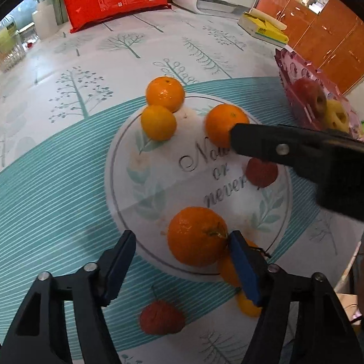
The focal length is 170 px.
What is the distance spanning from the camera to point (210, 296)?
0.127 metres

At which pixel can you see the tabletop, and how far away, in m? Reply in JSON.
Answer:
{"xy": [40, 201], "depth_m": 0.124}

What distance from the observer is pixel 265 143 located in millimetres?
77

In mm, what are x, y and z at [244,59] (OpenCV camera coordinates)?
(121, -239, 256)

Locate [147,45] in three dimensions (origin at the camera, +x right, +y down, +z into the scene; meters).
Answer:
(-0.057, -0.232, 0.220)

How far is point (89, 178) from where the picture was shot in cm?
14.1

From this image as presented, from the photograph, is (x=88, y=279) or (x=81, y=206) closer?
(x=88, y=279)

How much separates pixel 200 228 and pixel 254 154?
53 millimetres

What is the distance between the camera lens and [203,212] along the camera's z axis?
0.110 metres

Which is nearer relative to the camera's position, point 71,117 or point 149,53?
point 71,117

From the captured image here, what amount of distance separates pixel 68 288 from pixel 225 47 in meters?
0.405

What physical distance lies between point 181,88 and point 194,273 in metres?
0.174

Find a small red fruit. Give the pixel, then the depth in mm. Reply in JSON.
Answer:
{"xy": [162, 318], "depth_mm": 93}

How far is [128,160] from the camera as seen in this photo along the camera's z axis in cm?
15.3

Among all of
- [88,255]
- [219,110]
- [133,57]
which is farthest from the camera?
[133,57]

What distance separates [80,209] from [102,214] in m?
0.022

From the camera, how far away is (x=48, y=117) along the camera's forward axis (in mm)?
151

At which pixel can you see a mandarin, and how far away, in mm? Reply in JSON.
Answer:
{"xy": [196, 237], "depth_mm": 97}

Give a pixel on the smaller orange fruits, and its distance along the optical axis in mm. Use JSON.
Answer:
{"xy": [247, 304], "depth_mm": 108}

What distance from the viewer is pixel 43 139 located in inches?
5.62

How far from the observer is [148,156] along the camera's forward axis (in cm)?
15.7
